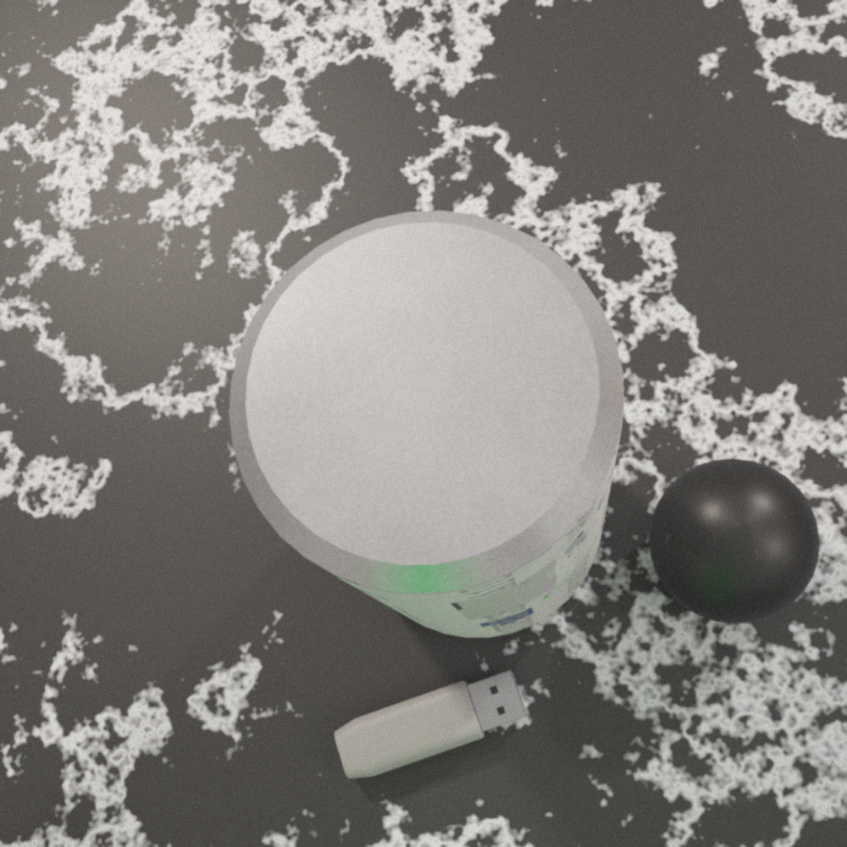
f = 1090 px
As the crow flies, the can near (434, 418) to the ball near (734, 540) is ten centimetres.
From the camera's viewpoint, the farther of the ball near (734, 540) and the can near (434, 418) is the ball.
Between the USB stick near (428, 725) and the spot at (565, 440), the one lying at greater depth is the USB stick near (428, 725).
Measured from the camera, the spot at (780, 676) is twenty-seven centimetres away.
Taking depth into account, the spot at (449, 272) and the USB stick near (428, 725) are fourteen centimetres apart.
The spot at (389, 341) lies at roughly eighteen centimetres from the camera.
In this image, the depth of the spot at (804, 139) is roughly thirty-one centimetres.
The camera sees the spot at (377, 629) at a depth of twenty-nine centimetres.
